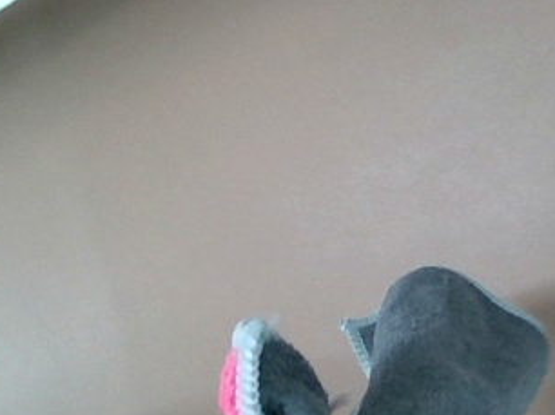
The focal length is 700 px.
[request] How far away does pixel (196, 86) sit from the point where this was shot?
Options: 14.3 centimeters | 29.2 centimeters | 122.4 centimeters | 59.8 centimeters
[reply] 59.8 centimeters
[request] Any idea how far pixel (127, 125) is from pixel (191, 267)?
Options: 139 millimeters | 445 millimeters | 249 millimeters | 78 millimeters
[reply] 139 millimeters
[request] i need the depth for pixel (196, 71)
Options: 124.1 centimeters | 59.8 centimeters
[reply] 59.8 centimeters
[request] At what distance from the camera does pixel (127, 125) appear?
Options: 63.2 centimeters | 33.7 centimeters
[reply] 63.2 centimeters
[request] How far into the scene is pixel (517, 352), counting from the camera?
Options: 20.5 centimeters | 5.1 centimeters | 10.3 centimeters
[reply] 20.5 centimeters
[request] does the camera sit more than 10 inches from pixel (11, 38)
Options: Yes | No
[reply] Yes
